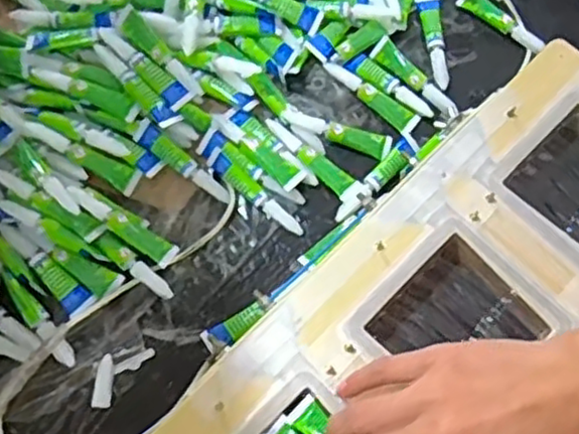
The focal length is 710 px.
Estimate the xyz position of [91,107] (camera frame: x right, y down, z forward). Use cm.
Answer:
(-13.7, -7.8, 51.5)

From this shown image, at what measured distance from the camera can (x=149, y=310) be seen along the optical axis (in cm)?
48.7

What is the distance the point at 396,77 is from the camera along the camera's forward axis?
52.9cm

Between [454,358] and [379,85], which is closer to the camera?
[454,358]

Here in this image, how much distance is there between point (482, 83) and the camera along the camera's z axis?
535mm

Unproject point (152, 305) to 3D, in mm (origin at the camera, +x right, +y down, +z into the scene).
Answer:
(-88, 58, 488)

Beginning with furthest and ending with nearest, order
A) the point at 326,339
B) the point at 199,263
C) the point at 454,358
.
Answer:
the point at 199,263 > the point at 326,339 > the point at 454,358

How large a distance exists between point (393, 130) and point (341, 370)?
0.186 metres

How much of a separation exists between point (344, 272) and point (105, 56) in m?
0.232

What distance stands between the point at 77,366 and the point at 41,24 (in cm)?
25.1

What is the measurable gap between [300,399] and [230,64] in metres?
0.234

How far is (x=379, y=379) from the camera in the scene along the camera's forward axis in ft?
1.252

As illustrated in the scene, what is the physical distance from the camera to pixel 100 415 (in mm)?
467

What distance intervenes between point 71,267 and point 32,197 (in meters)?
0.053

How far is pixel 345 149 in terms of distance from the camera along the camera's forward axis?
0.518 metres

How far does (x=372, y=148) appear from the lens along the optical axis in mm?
514

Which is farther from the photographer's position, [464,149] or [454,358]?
[464,149]

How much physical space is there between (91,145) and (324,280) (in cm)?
18.8

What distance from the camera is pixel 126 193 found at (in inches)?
20.09

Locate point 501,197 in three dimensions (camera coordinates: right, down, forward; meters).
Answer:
(0.142, -0.013, 0.464)

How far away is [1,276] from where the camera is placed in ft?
1.593

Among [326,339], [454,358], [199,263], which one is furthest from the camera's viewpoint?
[199,263]

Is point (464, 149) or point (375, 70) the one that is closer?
point (464, 149)
